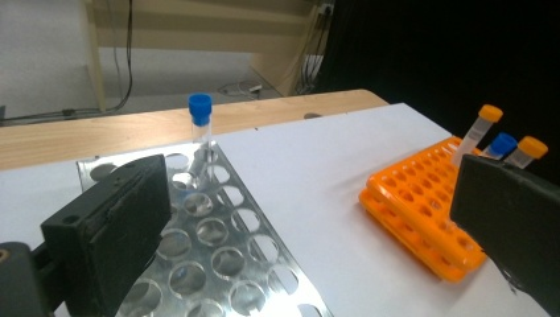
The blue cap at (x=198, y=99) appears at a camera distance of two hundred two millimetres.
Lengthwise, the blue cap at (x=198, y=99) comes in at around twenty-three millimetres.
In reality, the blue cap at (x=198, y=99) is fifteen millimetres wide.
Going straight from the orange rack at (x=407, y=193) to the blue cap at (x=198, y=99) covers two hundred thirty-four millimetres.
